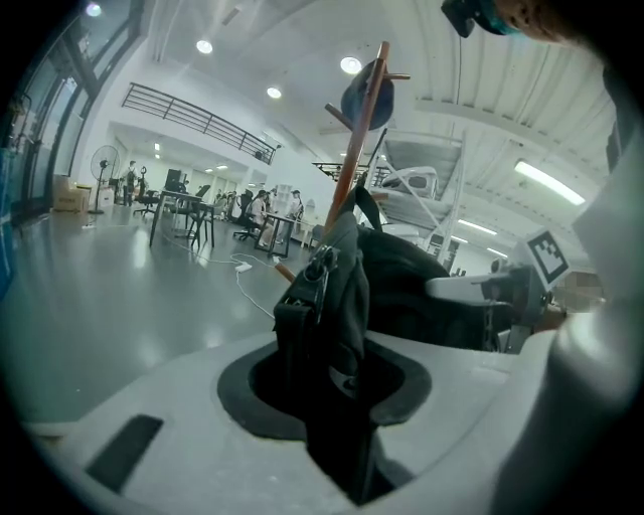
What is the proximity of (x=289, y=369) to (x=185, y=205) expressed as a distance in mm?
3171

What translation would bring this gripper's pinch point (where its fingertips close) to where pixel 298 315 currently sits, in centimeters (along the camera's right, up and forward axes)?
(-1.9, 2.3, -4.0)

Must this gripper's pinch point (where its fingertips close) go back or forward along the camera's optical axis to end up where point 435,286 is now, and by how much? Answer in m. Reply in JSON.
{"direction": "forward", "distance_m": 0.032}

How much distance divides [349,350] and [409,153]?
1.42 meters

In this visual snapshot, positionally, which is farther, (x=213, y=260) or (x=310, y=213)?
(x=310, y=213)

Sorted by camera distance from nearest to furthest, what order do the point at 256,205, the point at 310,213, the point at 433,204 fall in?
the point at 433,204 < the point at 256,205 < the point at 310,213

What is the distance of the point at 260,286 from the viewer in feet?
5.12

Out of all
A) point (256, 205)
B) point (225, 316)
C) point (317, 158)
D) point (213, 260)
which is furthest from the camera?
point (317, 158)

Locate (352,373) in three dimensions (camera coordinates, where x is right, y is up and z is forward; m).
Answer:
(0.017, -0.065, 0.068)

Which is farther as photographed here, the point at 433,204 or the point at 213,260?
the point at 213,260

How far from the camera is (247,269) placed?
183.2 centimetres

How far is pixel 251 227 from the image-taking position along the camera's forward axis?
316.6cm

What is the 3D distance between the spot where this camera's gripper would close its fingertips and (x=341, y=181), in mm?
275

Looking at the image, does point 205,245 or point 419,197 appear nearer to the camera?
point 419,197

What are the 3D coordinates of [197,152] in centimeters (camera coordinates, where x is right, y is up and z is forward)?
(-392.3, 320.8, 343.7)

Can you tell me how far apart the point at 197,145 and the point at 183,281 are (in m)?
4.90

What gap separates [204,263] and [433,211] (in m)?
2.36

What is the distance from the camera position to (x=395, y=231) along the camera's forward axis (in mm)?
934

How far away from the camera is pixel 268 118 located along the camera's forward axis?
15.100 feet

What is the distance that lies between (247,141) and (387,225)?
6.29 meters

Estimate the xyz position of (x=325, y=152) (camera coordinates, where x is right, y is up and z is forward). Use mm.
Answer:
(178, 4985, 6634)

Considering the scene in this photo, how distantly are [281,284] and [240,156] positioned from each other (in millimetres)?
5427

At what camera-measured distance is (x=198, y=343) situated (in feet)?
2.22

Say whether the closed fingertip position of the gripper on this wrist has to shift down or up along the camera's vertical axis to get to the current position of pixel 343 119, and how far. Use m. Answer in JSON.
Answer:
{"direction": "up", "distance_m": 0.358}

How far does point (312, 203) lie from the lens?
4.67 m

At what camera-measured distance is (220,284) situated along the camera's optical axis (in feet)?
4.39

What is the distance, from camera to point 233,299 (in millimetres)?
1195
